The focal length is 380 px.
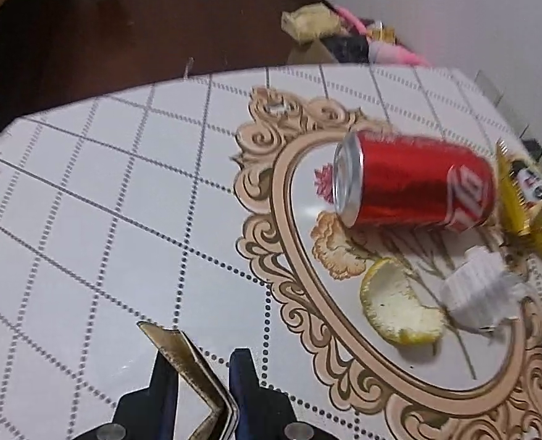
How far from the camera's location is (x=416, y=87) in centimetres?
38.6

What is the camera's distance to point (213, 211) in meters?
0.276

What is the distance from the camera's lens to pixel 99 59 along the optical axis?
3.814 feet

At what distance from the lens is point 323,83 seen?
374 mm

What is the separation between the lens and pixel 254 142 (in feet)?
1.047

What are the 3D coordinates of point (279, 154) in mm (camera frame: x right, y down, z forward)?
(8, -54, 312)

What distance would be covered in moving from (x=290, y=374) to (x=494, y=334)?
0.155 meters

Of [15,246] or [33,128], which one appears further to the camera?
[33,128]

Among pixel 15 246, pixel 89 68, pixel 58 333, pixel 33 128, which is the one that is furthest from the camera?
pixel 89 68

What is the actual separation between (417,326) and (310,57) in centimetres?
84.5

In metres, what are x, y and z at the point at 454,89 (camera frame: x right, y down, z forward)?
(0.222, -0.156, 0.395)

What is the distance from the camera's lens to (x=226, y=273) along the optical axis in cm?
24.9

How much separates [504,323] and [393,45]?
84.4 centimetres

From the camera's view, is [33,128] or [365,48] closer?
[33,128]

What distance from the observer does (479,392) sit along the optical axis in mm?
210

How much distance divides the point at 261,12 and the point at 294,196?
137.9 cm

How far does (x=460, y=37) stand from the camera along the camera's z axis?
72.0 centimetres

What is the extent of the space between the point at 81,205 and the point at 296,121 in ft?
0.653

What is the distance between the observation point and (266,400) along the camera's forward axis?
0.288 feet

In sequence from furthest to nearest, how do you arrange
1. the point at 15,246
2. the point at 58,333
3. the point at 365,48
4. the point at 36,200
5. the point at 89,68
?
the point at 89,68
the point at 365,48
the point at 36,200
the point at 15,246
the point at 58,333

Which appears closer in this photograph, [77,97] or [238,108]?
[238,108]

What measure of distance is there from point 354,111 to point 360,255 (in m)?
0.158

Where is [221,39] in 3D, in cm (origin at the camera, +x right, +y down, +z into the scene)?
(-14.9, -64.6, 123.6)
